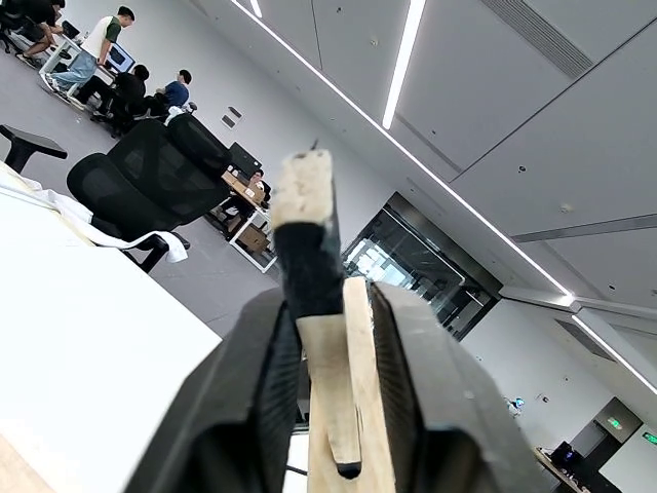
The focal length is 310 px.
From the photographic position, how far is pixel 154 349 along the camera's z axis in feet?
1.615

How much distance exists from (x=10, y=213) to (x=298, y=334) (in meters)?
0.683

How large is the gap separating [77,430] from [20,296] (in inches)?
8.05

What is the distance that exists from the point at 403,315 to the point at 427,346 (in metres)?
0.011

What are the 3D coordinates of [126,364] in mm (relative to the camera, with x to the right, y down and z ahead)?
(-286, 132, 429)

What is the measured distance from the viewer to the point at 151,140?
1414mm

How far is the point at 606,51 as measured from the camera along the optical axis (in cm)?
156.2

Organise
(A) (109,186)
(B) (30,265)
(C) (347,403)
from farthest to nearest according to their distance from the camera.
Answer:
1. (A) (109,186)
2. (B) (30,265)
3. (C) (347,403)

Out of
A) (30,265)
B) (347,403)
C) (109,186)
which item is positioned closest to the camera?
(347,403)

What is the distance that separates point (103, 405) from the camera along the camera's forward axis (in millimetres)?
355

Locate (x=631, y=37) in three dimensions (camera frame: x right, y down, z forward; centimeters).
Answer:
(141.9, -110.3, 143.2)

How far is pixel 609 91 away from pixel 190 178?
2296 millimetres

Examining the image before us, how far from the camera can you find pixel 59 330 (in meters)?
0.393

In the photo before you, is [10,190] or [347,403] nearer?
[347,403]

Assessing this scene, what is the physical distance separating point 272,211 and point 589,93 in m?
2.522

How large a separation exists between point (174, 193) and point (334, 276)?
1566 mm

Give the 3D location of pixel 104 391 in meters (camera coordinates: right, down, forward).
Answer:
(-0.274, 0.147, 0.370)

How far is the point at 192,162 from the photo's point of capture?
1.476 m

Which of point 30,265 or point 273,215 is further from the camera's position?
point 30,265

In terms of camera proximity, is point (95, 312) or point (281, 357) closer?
point (281, 357)

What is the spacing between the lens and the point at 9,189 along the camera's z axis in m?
0.552

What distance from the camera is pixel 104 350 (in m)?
0.420

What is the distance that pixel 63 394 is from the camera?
330mm
